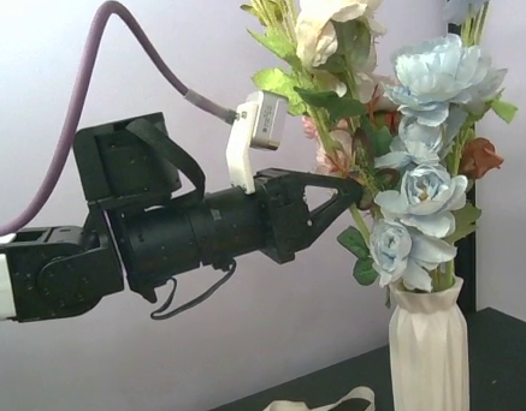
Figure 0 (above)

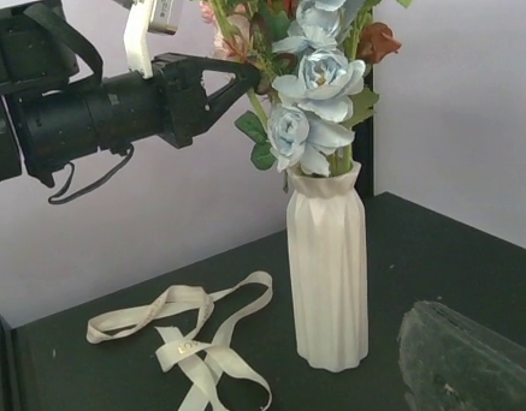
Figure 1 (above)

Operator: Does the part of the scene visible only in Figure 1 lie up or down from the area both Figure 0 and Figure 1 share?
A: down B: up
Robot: A
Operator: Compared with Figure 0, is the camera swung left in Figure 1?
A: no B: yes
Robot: A
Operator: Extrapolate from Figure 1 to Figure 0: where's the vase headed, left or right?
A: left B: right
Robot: B
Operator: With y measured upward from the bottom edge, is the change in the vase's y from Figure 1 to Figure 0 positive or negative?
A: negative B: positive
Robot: A
